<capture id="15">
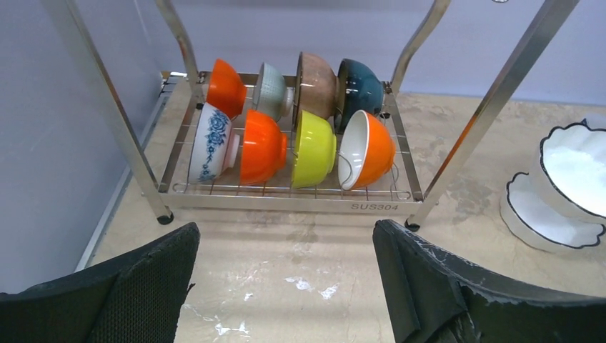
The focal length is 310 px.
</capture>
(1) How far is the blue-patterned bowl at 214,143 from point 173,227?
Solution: 15.6 cm
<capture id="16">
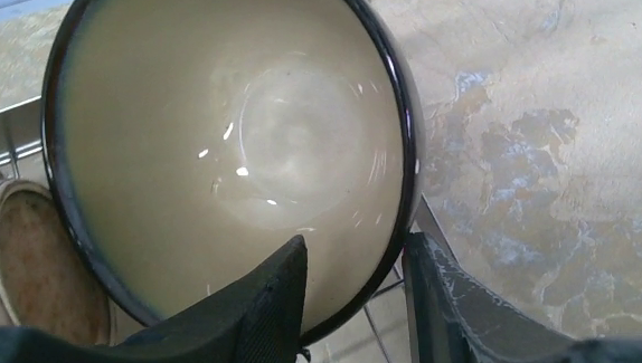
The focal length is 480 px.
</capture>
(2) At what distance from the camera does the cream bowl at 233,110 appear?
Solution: 17.1 cm
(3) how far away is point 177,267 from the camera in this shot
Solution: 17.0 cm
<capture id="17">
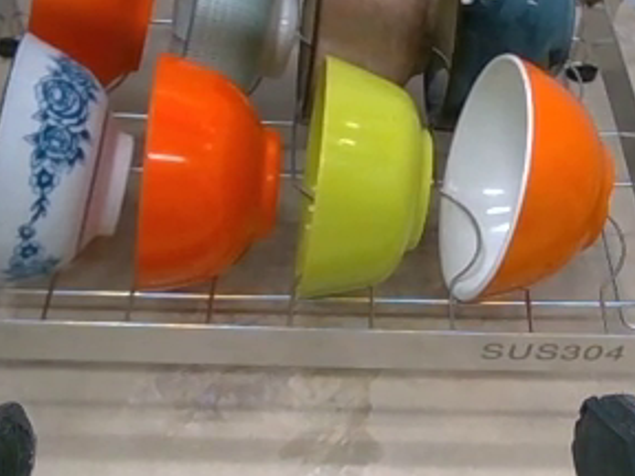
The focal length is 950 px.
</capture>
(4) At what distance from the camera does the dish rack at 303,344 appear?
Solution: 41.9 cm
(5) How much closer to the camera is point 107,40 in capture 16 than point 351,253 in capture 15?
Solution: 29.0 cm
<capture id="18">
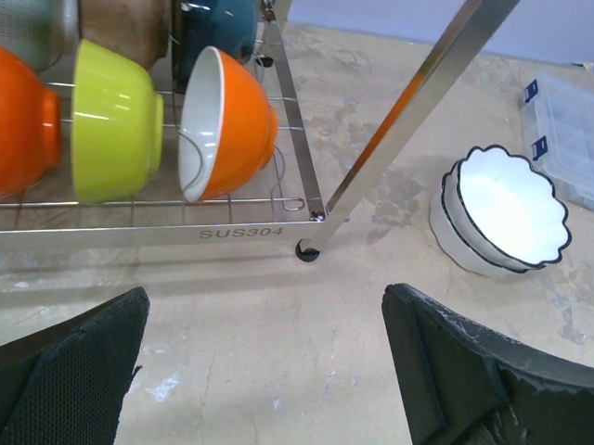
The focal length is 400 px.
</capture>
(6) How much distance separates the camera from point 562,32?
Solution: 69.9 cm
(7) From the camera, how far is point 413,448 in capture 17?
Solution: 45.9 cm
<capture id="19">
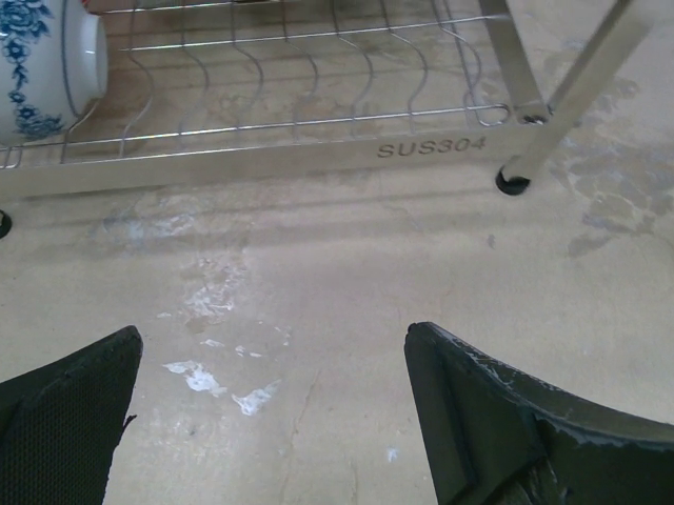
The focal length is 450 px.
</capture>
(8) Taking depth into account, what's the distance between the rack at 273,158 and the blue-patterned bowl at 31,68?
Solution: 13.7 cm
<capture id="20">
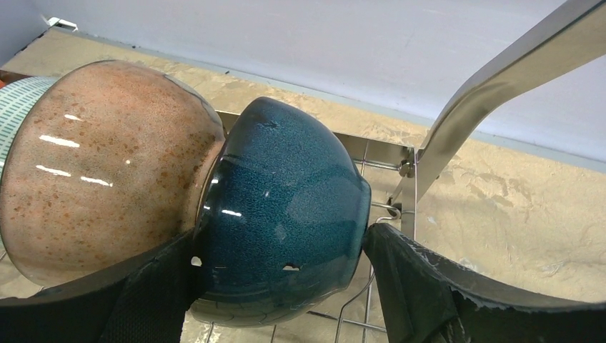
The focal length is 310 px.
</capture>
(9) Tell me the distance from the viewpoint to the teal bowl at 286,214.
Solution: 10.8 cm
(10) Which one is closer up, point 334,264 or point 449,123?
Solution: point 334,264
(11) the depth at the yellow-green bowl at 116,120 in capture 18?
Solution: 24.4 cm
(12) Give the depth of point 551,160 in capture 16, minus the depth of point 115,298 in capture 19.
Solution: -4.6 cm
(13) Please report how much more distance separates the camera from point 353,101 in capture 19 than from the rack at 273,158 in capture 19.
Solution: 10.3 cm
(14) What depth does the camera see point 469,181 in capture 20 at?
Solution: 29.8 cm
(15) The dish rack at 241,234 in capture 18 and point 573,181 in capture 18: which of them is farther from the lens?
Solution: point 573,181 in capture 18
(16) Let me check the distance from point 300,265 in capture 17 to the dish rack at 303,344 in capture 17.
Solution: 3.6 cm
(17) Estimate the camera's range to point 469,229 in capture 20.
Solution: 27.1 cm
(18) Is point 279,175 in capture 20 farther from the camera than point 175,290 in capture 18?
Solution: no
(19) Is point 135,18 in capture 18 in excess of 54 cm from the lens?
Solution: no
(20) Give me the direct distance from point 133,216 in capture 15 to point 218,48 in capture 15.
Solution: 39.4 cm
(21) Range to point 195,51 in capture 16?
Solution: 16.5 cm
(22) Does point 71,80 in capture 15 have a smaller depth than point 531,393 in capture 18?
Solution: no
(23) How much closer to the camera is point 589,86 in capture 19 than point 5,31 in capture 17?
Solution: 34.0 cm
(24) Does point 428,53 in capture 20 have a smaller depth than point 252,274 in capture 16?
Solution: no
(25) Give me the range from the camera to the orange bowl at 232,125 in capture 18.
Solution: 26.3 cm
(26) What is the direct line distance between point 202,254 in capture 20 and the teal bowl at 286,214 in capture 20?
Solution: 3.2 cm
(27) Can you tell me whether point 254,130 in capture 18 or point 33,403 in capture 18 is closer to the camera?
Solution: point 33,403 in capture 18
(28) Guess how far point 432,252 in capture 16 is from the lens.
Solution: 11.9 cm
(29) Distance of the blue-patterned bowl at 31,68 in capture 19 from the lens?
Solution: 22.8 cm
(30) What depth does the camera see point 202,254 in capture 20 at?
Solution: 10.6 cm
